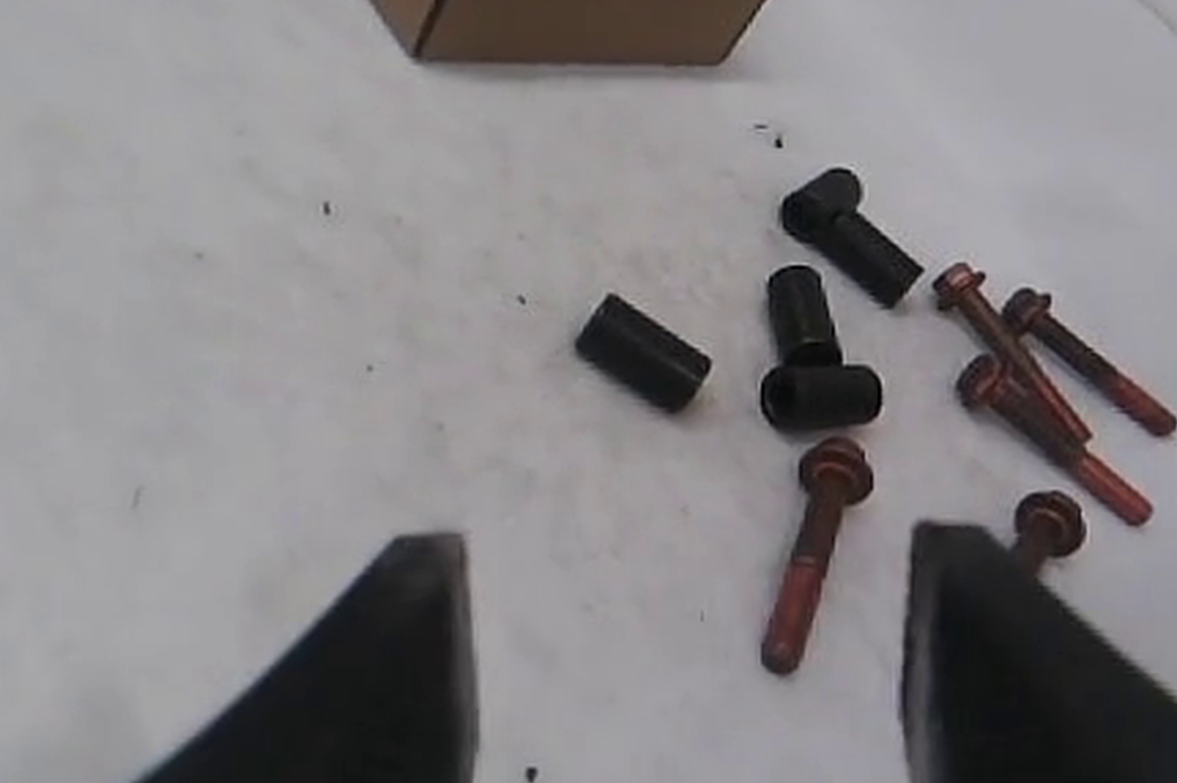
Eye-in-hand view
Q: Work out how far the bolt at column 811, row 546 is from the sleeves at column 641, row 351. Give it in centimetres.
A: Straight line: 6.4 centimetres.
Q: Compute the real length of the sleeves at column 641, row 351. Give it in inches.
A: Around 1.3 inches, longest side.
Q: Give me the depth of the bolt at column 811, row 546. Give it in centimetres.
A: That's 33.0 centimetres.
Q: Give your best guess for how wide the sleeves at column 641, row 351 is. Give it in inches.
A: Just about 0.7 inches.
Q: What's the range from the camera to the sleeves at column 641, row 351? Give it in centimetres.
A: The camera is 34.5 centimetres from the sleeves at column 641, row 351.
